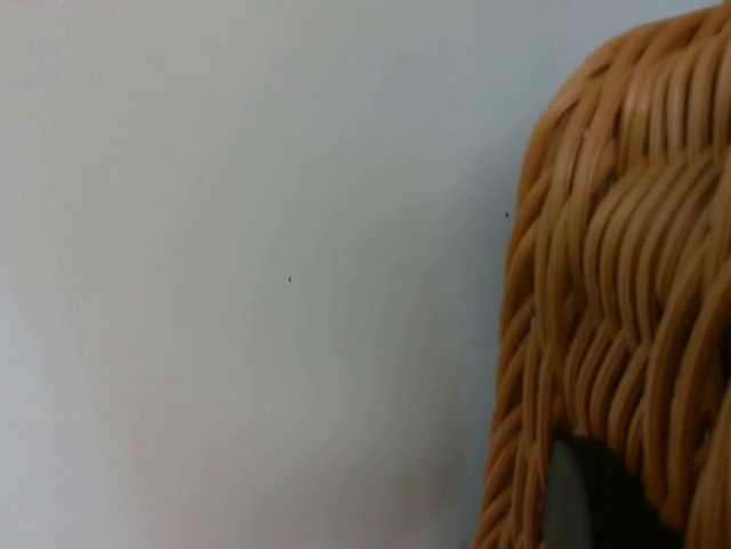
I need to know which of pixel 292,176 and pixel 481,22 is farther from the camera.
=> pixel 481,22
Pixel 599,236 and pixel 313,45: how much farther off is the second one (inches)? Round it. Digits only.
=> 3
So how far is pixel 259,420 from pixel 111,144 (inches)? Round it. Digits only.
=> 4
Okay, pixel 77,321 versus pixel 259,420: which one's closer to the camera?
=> pixel 77,321
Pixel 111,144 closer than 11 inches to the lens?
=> Yes.
